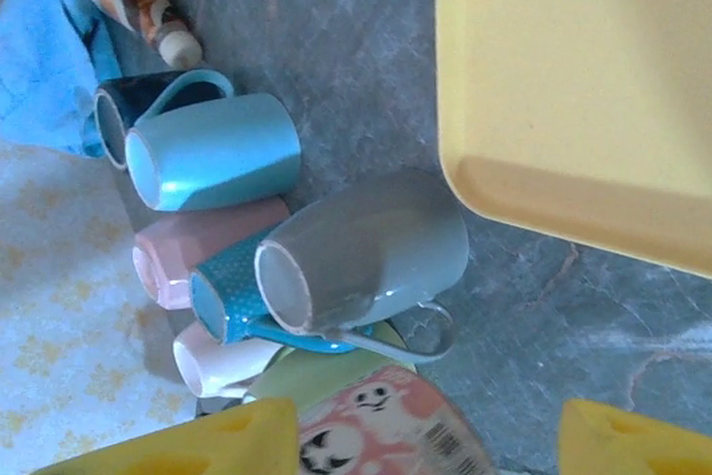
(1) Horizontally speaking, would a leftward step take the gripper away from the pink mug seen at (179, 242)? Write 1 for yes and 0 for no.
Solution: 0
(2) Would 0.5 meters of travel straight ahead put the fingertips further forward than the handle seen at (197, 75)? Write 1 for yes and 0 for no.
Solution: 1
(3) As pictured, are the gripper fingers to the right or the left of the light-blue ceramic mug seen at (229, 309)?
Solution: right
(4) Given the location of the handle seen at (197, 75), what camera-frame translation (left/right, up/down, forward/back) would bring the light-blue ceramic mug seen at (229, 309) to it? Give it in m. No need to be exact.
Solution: left: 0.06 meters, then up: 0.17 meters, then forward: 0.09 meters
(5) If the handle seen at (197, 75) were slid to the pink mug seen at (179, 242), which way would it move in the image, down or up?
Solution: down
